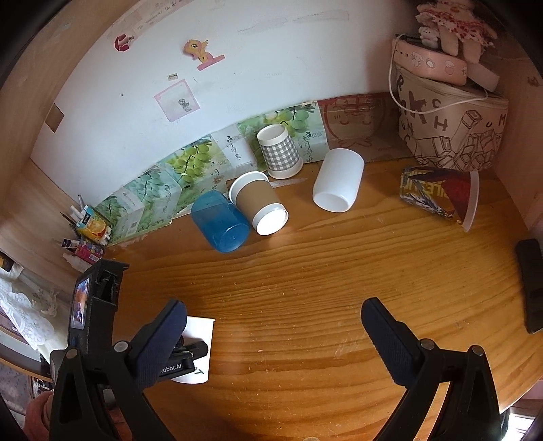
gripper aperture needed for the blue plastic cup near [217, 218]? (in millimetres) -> 68 mm
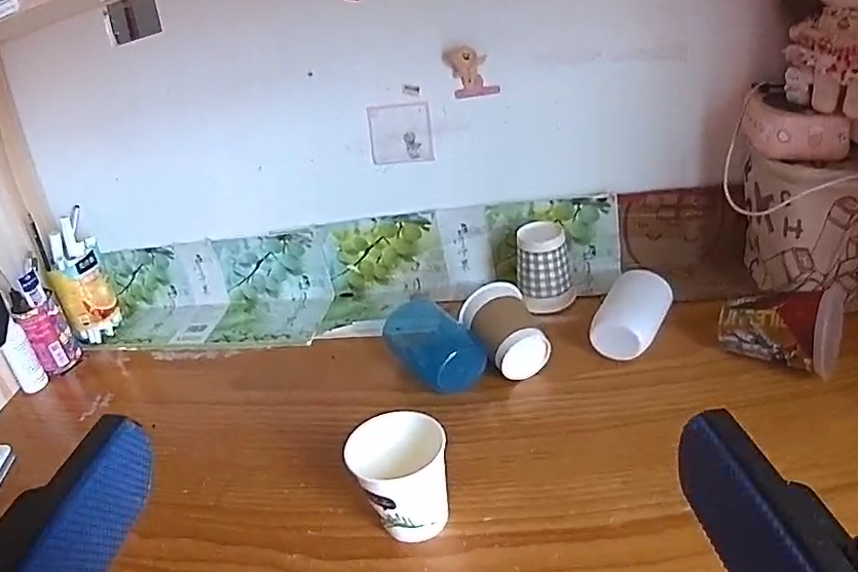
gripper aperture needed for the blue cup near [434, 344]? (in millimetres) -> 66 mm
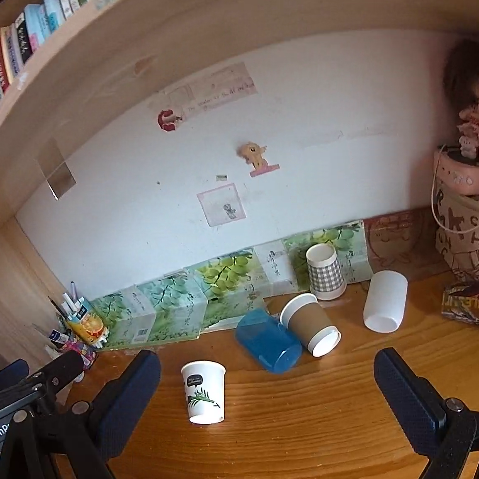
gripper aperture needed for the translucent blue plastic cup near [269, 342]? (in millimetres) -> 65 mm
